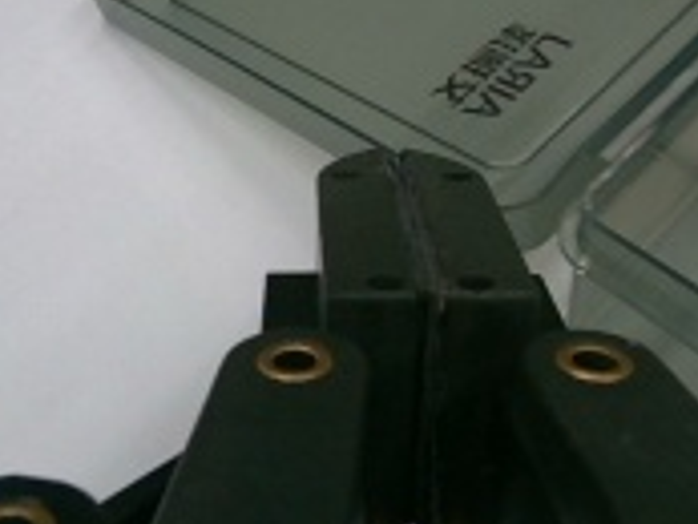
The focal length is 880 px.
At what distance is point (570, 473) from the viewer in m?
0.07

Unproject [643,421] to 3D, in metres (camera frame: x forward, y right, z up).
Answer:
(0.070, 0.023, -0.013)

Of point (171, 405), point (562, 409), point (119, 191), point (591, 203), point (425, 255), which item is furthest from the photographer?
point (119, 191)

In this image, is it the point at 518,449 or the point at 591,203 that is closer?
the point at 518,449

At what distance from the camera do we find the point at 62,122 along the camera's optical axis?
0.658 ft

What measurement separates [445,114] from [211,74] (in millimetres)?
58

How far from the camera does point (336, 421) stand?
70mm

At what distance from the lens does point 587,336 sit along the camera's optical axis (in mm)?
82

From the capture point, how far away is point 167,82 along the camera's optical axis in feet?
0.67

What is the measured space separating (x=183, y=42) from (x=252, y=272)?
6.0 cm

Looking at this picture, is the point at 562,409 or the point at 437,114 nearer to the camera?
the point at 562,409

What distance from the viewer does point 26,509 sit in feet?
0.21

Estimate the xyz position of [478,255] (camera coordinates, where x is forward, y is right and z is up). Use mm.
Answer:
(93, 14, 1)

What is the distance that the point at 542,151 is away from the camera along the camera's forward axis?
0.16 metres

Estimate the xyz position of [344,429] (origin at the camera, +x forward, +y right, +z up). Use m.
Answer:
(0.069, 0.000, -0.013)

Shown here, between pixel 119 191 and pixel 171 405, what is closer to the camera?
pixel 171 405

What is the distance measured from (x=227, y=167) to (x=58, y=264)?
0.133 ft

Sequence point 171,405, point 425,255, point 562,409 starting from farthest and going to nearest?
point 171,405
point 425,255
point 562,409

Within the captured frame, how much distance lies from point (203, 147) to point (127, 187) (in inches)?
0.74

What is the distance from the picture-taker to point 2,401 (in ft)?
0.54

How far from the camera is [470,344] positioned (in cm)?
8.5

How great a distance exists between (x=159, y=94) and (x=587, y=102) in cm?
9.5
